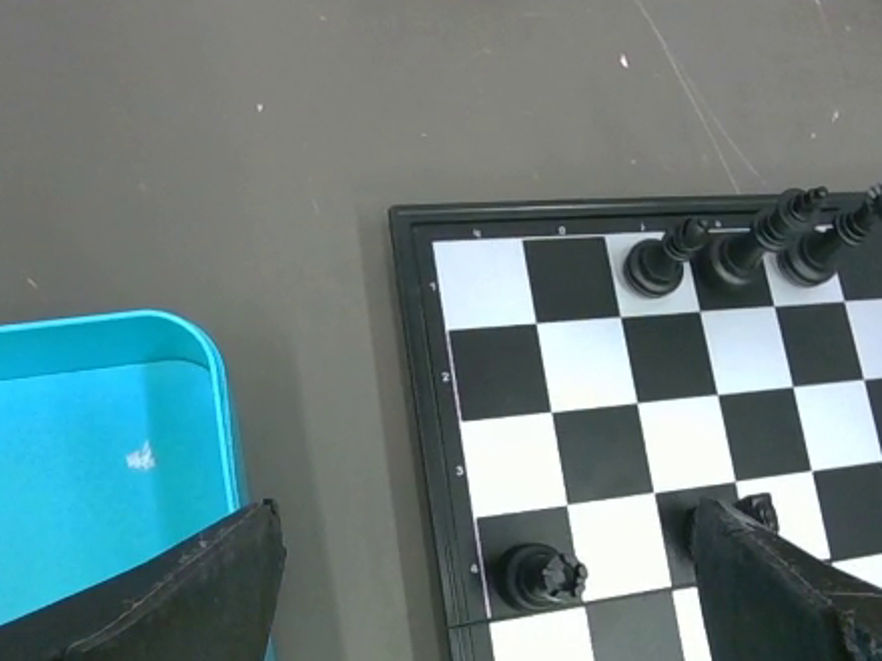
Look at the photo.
Which side of the image, right or left, is nearer to the black pawn near (x=658, y=261)?
=> right
Is the left half of the image free of the part of the teal tray near (x=79, y=435)?
=> no
Imagine arms parked at each side of the frame. Which arm, right or left, would need to stretch more to reach the black pawn near (x=658, y=261)?
=> left
